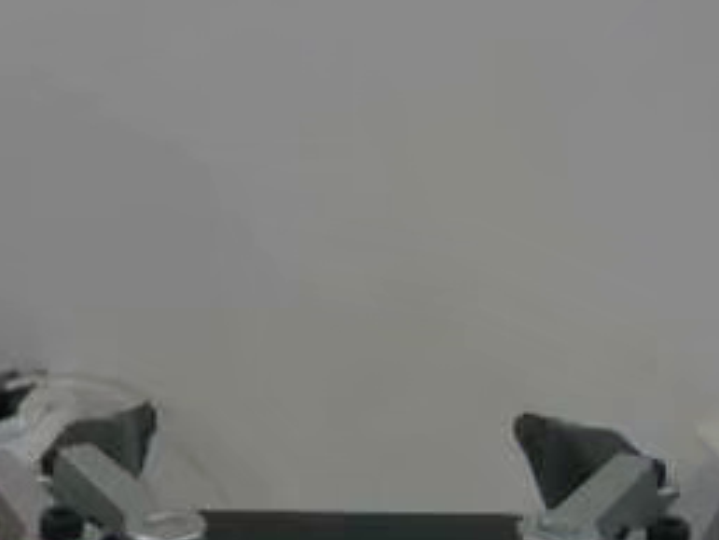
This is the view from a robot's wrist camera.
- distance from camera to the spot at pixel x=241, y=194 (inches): 27.0
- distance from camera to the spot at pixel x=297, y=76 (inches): 26.0
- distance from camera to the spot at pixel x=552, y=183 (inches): 26.2
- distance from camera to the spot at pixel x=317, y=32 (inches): 25.6
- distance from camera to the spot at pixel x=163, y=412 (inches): 29.0
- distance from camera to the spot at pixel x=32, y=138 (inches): 27.1
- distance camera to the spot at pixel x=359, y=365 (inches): 28.1
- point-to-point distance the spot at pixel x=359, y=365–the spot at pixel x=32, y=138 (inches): 12.0
